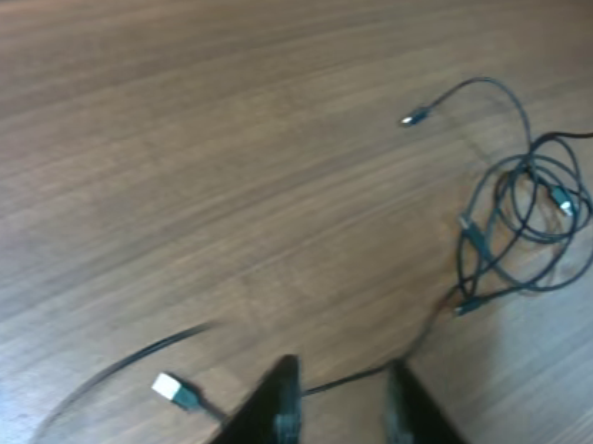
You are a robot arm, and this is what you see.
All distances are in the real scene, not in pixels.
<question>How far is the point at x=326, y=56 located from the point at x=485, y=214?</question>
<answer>I get 0.211 metres.</answer>
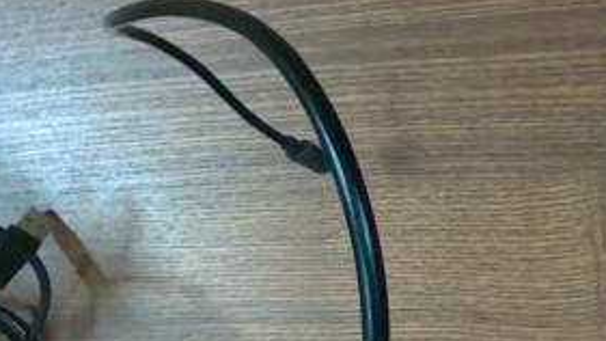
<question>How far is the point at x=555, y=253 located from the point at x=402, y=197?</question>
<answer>I get 0.060 metres.</answer>
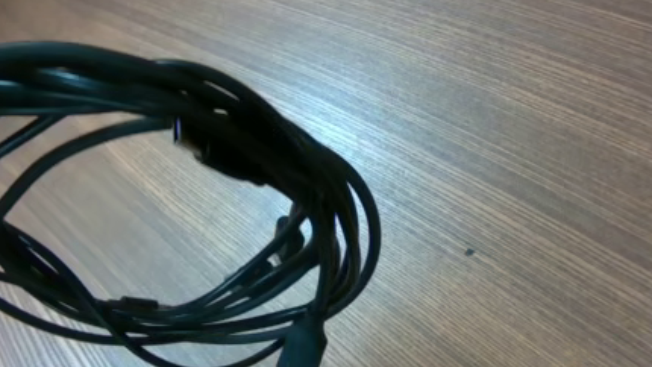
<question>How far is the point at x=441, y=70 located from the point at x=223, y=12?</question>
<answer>I get 0.231 metres.</answer>
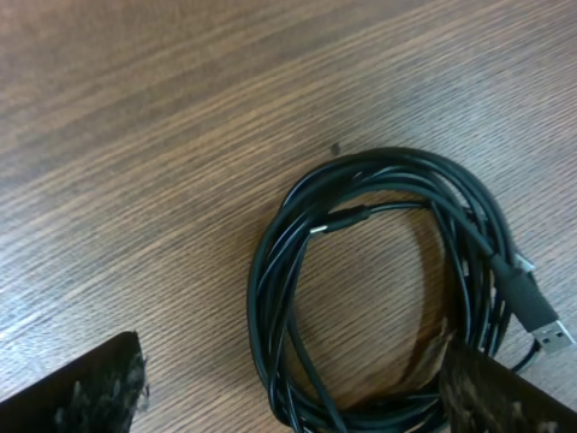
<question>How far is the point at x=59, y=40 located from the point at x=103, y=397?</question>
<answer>I get 0.139 metres.</answer>
